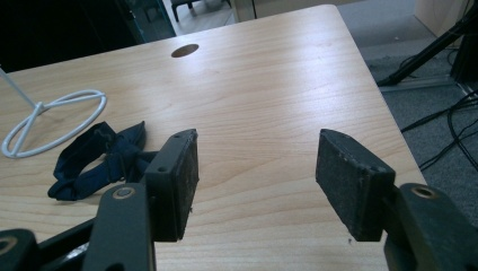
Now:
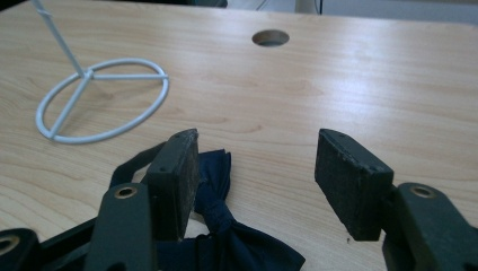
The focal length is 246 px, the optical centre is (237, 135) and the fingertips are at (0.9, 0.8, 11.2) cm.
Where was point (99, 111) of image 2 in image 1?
[52, 131]
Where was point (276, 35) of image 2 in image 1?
[191, 48]
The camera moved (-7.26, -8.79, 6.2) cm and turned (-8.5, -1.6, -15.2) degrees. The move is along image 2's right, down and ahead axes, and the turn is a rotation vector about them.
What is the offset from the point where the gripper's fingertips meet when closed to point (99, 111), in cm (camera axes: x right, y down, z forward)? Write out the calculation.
Same point in image 1: (52, 131)
Lens distortion: small
With the camera's turn undone = (52, 131) rotated by (8.5, 1.6, 15.2) degrees = (70, 47)
Parallax in y = 47 - 111 = -64 px
Pixels from centre = 47 - 135 = -88 px
Depth = (focal length * move down - pixels from centre * move ahead) / parallax = (246 * (-8.79) - (-88) * 6.2) / (-64) = (-2162.34 - (-545.6)) / (-64) = -1616.74 / (-64) = 25.3 cm
Right of the camera: about -14.4 cm
Down from the camera: about -2.6 cm
From the fingertips = (right, down, depth) - fingertips = (-14.4, -2.6, 25.3) - (0.9, 0.8, 11.2) = (-15.3, -3.4, 14.1) cm
Would closing now pinch that exact spot? no
